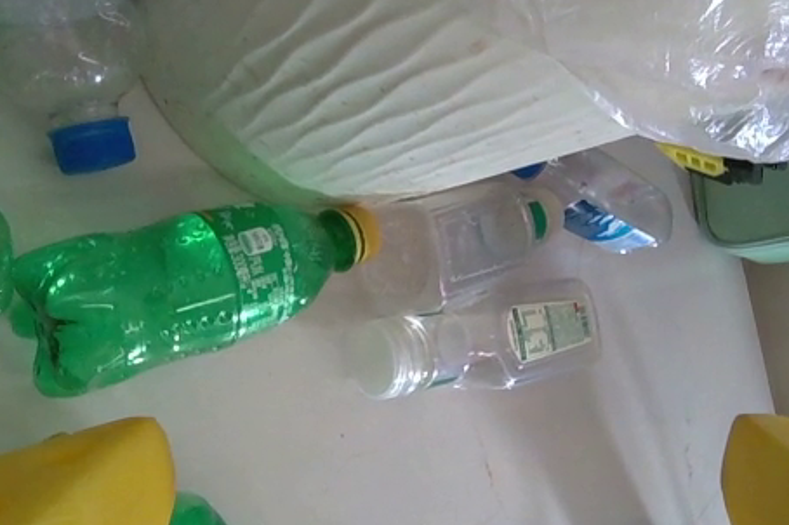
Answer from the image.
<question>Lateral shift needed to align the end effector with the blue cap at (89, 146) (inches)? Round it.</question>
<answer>left 6</answer>
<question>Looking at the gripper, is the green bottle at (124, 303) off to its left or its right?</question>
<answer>left</answer>
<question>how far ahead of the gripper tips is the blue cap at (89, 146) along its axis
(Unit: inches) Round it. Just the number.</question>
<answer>7</answer>
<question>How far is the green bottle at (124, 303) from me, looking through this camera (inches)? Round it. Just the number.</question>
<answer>10</answer>
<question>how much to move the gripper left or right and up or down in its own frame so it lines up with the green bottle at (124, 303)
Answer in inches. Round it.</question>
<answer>left 5 / down 3</answer>
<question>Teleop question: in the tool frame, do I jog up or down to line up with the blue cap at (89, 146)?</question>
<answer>down</answer>
